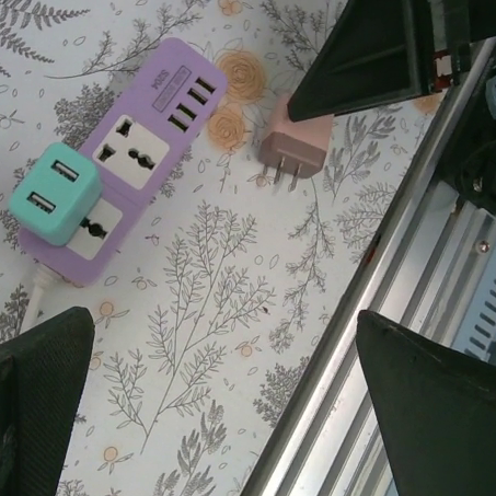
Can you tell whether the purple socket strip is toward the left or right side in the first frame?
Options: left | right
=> left
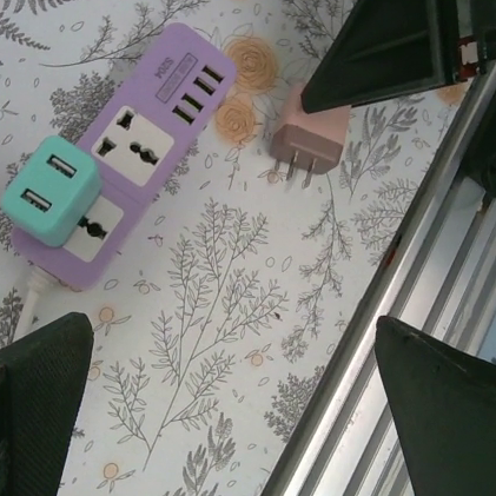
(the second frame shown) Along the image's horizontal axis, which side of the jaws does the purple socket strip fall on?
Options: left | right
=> left
